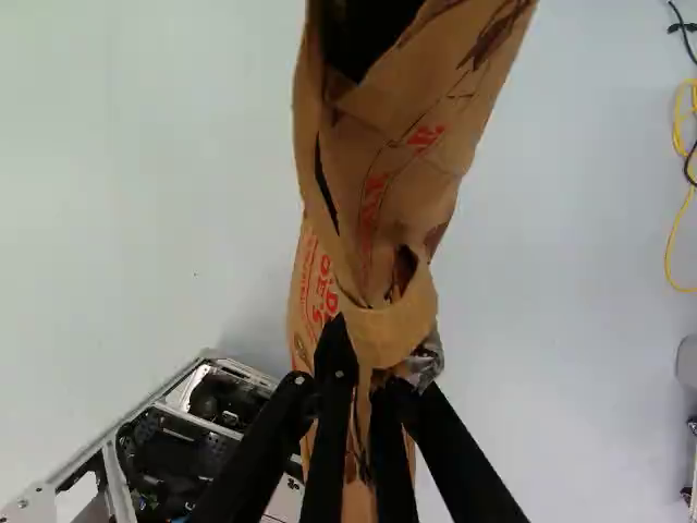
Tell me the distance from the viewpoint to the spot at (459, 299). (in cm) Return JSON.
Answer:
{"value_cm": 83.8}
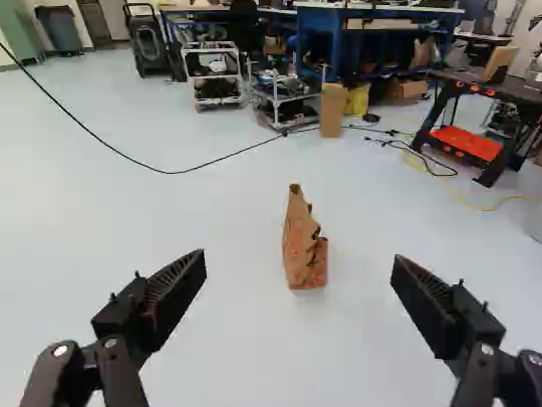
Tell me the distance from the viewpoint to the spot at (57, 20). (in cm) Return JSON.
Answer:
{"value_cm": 506.6}
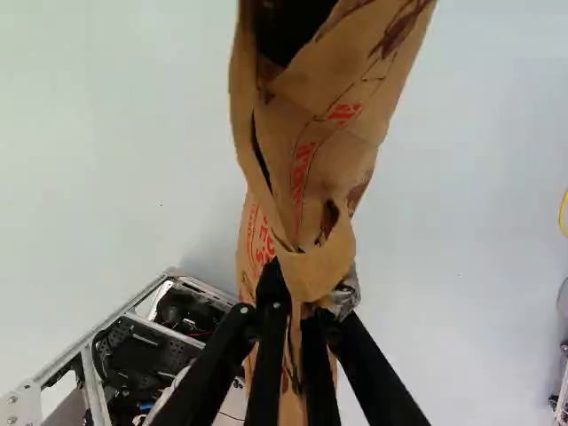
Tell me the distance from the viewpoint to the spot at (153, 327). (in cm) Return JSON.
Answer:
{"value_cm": 43.3}
